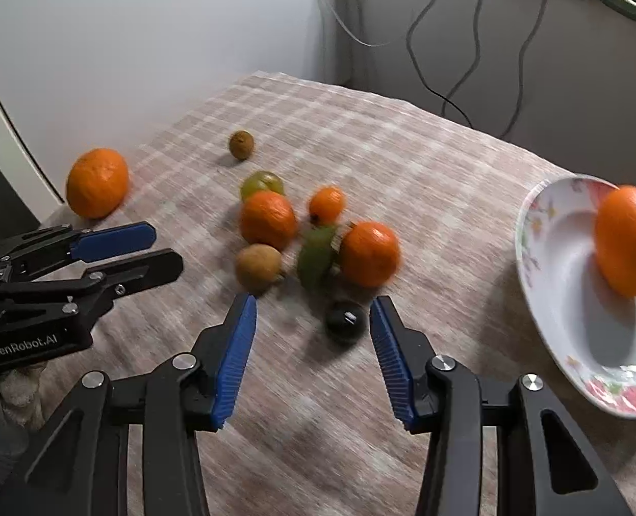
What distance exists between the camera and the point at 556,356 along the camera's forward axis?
111mm

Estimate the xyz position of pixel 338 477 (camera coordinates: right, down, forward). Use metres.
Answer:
(0.010, 0.107, 0.124)

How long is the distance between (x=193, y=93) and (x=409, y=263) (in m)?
0.38

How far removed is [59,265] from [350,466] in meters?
0.20

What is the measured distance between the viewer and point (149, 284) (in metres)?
0.14

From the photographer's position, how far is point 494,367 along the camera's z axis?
146 mm

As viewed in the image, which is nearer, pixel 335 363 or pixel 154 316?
pixel 335 363

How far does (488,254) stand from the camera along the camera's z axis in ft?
0.62

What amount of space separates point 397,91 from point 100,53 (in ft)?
1.78

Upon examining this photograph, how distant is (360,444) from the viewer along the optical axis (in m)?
0.13

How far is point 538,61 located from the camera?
0.34 m

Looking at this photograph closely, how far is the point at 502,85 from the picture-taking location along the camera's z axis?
0.42 meters

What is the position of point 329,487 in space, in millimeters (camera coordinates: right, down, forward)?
(6, 111, 122)

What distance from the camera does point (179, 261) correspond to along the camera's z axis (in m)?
0.15

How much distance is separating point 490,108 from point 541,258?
17.65 inches

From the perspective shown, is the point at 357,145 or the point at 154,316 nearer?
the point at 154,316

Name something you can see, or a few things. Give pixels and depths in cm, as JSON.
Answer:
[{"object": "checked beige cloth", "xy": [410, 146], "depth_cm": 26.0}, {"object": "brown kiwi-like fruit", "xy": [257, 266], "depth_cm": 18.1}, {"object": "small dark round fruit", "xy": [344, 319], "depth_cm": 15.8}, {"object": "white floral plate", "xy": [558, 256], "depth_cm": 16.7}, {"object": "green round fruit", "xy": [261, 183], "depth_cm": 22.1}, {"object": "green leaf", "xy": [316, 256], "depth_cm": 17.1}]

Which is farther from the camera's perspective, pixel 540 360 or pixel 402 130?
pixel 402 130
